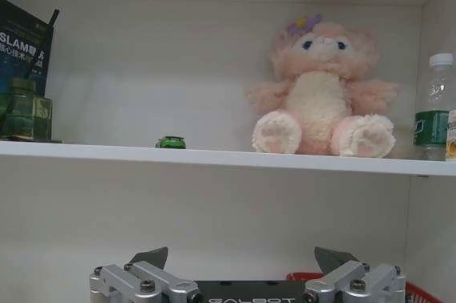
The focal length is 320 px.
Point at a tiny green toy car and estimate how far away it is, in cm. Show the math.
Position in the image: (170, 142)
Edge pixels: (156, 142), (184, 142)
Apparent size = 184 − 156 = 28 px
Actual size ≈ 4.4 cm
Depth = focal length × actual size / apparent size = 320 × 4.4 / 28 = 50.3 cm
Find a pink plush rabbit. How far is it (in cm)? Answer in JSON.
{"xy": [318, 94], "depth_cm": 51.0}
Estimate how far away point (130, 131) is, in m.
0.656
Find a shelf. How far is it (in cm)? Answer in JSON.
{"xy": [208, 157], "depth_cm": 41.3}
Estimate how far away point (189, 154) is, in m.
0.413
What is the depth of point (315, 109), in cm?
50.1
